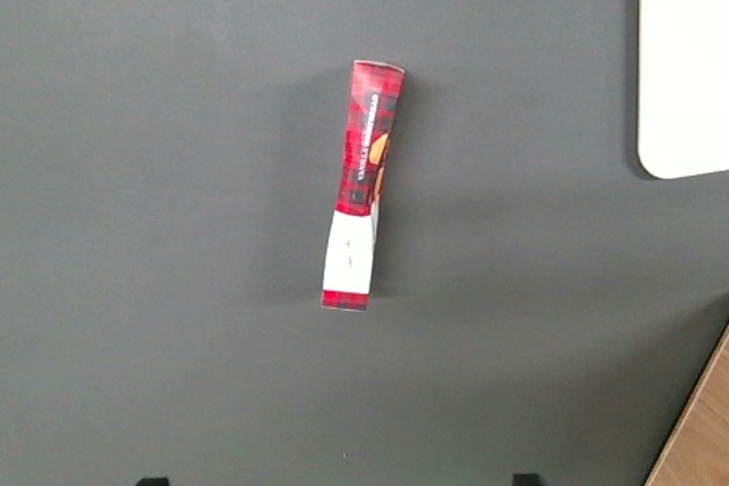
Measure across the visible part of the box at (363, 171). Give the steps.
Real size ~ 20.0 cm
Endpoints: (344, 308), (379, 63)
Size in pixels = sqrt((379 - 344)**2 + (308 - 63)**2) = 247 px
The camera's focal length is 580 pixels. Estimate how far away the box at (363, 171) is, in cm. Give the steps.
Depth = focal length * real size / size in pixels = 580 * 20.0 / 247 = 47.0 cm
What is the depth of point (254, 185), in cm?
56.6
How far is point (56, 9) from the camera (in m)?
0.497
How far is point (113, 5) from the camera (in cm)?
49.8
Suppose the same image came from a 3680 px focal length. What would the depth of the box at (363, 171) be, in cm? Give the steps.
Depth = focal length * real size / size in pixels = 3680 * 20.0 / 247 = 298.0 cm
